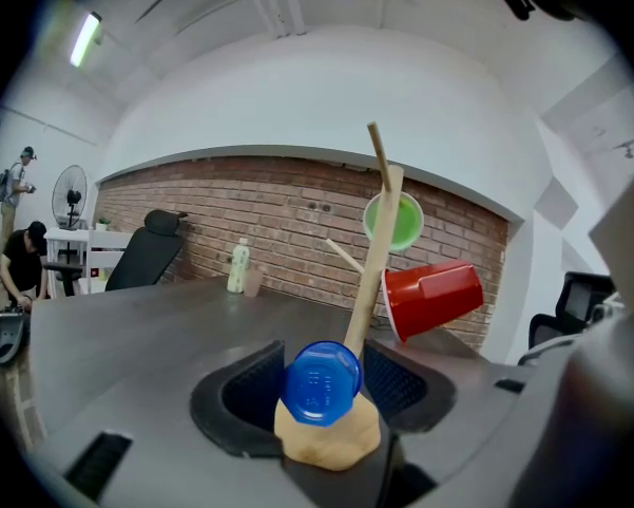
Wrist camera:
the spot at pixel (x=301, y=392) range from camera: 3 inches
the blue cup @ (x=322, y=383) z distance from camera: 3 inches
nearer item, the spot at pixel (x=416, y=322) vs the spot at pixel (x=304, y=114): the spot at pixel (x=416, y=322)
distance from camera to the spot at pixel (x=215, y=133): 29 inches
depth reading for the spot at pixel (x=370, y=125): 4 inches
